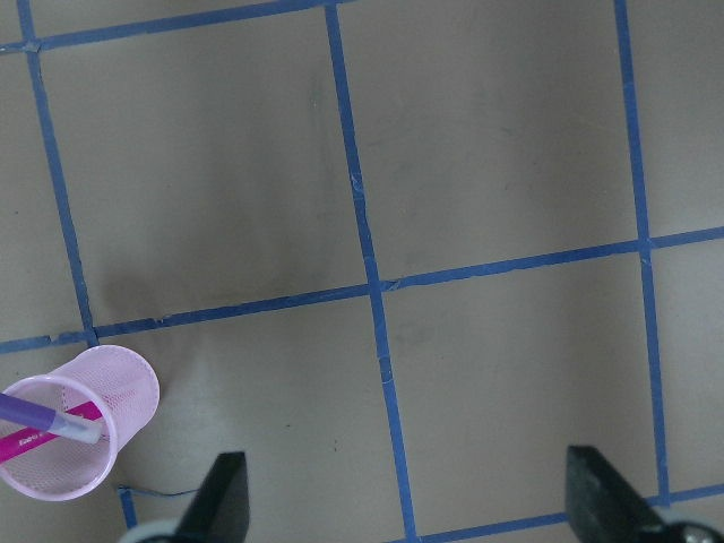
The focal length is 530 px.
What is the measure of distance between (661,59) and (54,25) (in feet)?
1.636

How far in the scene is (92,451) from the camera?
0.425m

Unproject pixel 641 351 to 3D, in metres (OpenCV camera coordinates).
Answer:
(0.248, 0.071, 0.470)

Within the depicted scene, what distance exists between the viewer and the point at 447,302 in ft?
1.504

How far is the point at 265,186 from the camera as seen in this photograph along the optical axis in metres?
0.441

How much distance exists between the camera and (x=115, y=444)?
1.198 feet

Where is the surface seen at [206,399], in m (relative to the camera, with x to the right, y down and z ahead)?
(-0.138, 0.113, 0.462)

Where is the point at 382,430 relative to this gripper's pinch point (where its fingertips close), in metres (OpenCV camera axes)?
(0.005, 0.084, 0.310)

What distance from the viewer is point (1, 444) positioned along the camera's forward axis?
1.158ft

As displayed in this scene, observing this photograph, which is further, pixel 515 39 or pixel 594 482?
pixel 515 39

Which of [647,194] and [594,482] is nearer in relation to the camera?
[594,482]

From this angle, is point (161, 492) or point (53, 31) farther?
point (161, 492)

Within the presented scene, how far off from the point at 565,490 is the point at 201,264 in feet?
1.264

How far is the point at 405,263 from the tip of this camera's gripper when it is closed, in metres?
0.301

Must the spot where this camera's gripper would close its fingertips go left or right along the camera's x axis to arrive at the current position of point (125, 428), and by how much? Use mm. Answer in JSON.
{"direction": "left", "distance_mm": 187}

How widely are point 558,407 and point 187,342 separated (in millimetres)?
334

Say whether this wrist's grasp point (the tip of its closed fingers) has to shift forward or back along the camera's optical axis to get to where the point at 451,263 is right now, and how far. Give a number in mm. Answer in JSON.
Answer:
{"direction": "forward", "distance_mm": 294}

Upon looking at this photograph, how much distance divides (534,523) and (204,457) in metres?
0.308

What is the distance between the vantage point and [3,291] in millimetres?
444

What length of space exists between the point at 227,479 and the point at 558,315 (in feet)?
1.287

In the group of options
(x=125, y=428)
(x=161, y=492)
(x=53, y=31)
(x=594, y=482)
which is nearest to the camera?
(x=594, y=482)

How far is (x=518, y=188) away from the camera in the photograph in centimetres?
44.8

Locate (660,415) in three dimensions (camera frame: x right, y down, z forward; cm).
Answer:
(26.9, 13.1, 47.8)

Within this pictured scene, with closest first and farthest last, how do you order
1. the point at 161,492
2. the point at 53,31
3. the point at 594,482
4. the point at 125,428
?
the point at 594,482, the point at 125,428, the point at 53,31, the point at 161,492

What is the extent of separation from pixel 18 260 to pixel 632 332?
0.534 m

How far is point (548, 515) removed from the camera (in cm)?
48.6

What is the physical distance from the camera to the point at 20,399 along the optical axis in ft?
1.129
